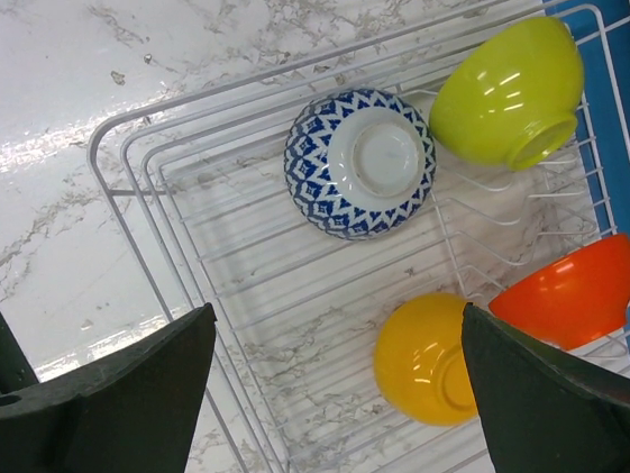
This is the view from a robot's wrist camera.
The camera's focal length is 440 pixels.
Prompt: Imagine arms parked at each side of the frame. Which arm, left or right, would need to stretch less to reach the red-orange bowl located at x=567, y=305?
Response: right

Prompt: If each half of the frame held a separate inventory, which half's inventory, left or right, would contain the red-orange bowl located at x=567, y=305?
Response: right

